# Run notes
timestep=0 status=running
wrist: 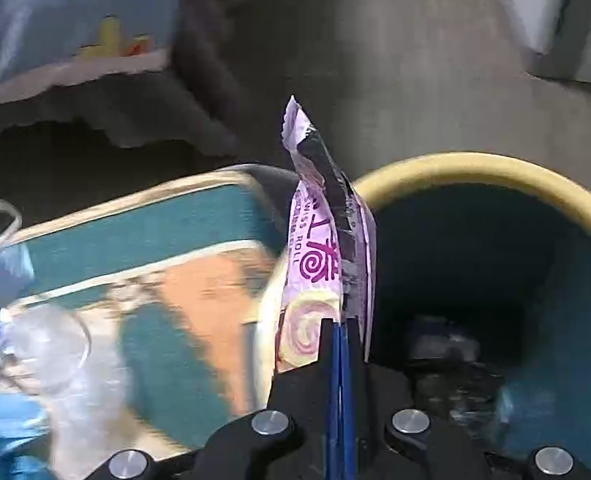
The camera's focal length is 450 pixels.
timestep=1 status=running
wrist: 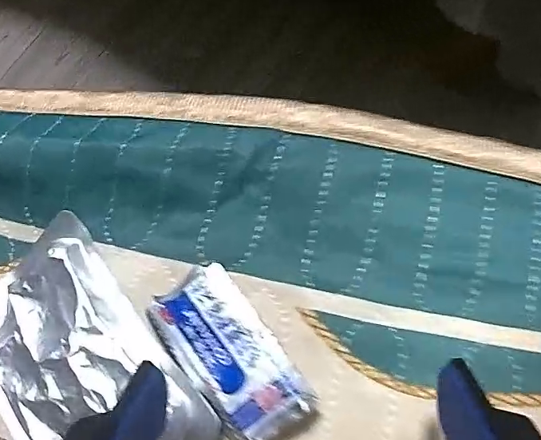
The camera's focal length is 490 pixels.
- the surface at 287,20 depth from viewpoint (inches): 20
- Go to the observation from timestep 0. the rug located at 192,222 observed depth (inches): 13
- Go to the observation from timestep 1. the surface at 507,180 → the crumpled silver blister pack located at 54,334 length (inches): 7
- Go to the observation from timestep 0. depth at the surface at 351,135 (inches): 26
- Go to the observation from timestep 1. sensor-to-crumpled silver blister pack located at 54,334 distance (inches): 6
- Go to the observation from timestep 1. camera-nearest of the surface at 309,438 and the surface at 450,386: surface at 450,386
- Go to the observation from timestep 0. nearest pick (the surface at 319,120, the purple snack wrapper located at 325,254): purple snack wrapper located at 325,254
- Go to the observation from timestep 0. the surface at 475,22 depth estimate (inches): 30
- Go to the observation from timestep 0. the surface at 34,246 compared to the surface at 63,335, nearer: surface at 63,335
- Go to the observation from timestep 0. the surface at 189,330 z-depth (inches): 11
